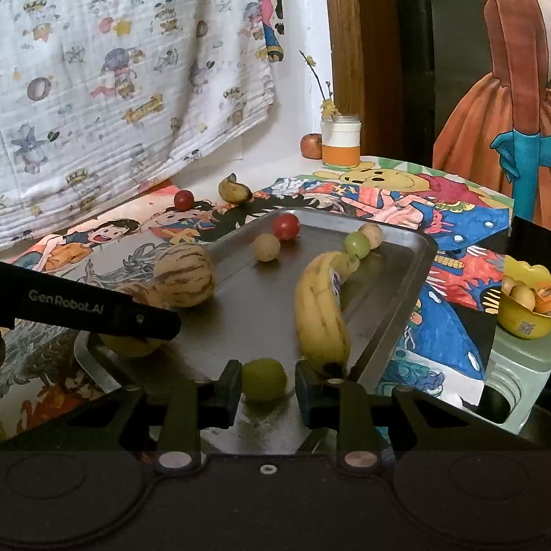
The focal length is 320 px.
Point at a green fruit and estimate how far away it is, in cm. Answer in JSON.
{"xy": [263, 383], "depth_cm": 14.1}
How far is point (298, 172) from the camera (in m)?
0.576
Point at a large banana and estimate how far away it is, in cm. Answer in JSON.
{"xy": [322, 332], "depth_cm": 17.5}
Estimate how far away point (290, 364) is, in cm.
19.5
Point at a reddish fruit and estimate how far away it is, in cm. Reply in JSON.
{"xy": [287, 224], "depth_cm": 32.8}
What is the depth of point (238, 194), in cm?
42.7
